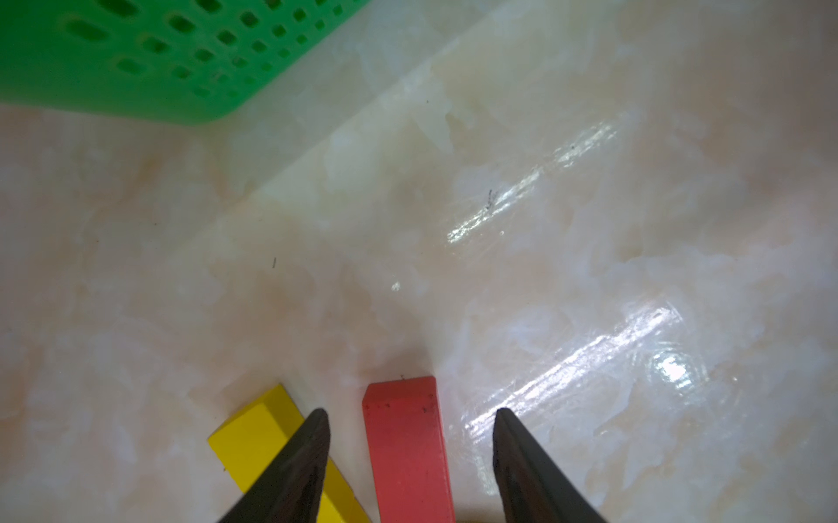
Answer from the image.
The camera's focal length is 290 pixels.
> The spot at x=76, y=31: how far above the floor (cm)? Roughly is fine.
7
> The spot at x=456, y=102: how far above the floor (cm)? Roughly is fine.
0
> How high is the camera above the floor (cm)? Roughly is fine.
12
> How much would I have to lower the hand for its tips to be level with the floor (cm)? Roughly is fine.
3
